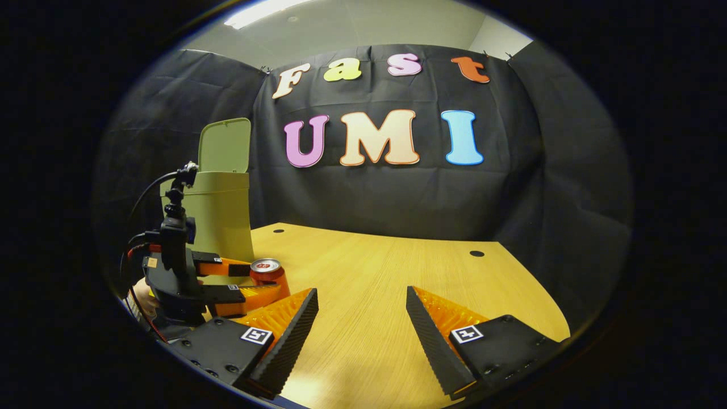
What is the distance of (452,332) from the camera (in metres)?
0.067

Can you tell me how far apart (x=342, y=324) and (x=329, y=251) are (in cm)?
34.3

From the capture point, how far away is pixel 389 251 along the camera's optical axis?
582mm

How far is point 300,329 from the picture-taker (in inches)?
3.61

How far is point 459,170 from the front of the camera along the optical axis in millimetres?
635

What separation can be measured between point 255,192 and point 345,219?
2.251 ft

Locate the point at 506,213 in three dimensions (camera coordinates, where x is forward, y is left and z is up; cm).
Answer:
(58.9, -59.5, 4.2)

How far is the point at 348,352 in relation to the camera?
0.187m

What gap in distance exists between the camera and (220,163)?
1.253 ft

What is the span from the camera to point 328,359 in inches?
6.75

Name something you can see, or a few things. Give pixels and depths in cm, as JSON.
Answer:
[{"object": "bin", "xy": [224, 212], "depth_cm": 29.8}, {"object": "can", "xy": [267, 271], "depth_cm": 22.7}]

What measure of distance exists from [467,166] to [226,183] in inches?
30.63

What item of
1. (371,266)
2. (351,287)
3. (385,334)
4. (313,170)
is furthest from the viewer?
(313,170)

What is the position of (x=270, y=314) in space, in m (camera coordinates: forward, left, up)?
(0.094, 0.057, -0.066)

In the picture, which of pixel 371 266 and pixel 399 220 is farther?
pixel 399 220

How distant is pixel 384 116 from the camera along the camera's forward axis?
0.706 metres

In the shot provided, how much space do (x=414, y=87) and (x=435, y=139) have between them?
0.339 m

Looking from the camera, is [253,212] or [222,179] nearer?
[222,179]
